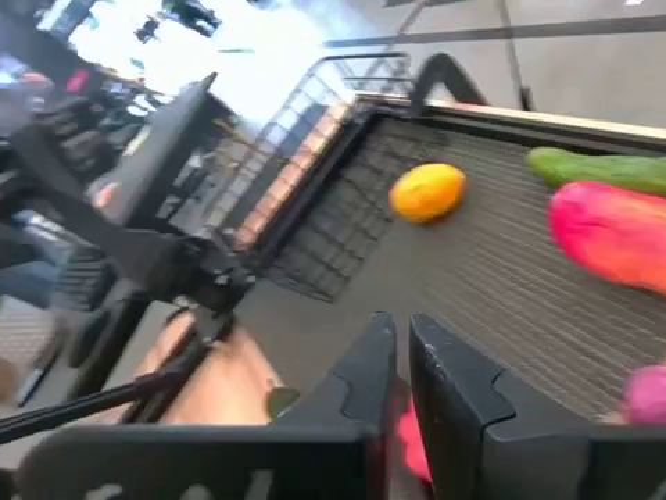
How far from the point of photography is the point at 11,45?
82.8cm

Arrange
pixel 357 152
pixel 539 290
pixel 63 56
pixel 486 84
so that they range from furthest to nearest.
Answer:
pixel 486 84 → pixel 63 56 → pixel 357 152 → pixel 539 290

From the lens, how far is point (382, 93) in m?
0.677

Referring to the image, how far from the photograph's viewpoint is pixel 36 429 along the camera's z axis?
609mm

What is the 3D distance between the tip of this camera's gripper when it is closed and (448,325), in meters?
0.311

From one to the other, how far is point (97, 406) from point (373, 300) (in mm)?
426

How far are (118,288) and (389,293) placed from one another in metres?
0.653

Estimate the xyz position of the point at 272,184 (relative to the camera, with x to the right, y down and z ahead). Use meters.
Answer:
(-0.103, -0.115, 0.795)

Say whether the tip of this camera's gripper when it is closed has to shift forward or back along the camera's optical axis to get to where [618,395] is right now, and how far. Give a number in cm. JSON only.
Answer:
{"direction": "forward", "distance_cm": 17.2}

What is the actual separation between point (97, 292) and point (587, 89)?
1.632 meters

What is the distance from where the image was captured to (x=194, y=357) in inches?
26.66

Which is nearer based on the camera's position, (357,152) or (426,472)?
(426,472)

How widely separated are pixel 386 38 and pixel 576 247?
9.711ft

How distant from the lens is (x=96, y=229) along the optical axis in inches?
22.92

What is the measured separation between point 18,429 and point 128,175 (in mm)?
588

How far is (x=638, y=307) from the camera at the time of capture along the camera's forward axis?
0.297 metres

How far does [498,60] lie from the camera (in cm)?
197.0

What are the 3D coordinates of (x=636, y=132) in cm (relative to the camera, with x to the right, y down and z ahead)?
(25.2, -9.8, 35.7)

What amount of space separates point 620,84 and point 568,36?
1.393 ft

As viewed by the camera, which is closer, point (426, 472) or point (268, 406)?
point (426, 472)

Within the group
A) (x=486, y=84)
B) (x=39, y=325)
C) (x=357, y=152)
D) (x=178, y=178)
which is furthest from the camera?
(x=486, y=84)

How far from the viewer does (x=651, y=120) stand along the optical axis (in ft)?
4.241

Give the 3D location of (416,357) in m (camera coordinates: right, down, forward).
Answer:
(0.018, 0.023, 0.096)

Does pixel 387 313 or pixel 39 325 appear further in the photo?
pixel 39 325

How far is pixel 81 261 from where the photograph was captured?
44.58 inches

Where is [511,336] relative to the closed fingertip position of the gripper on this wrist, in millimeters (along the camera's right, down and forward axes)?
(127, 51, 246)

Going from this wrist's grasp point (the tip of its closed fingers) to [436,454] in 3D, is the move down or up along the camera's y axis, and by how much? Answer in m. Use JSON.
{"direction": "down", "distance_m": 0.021}
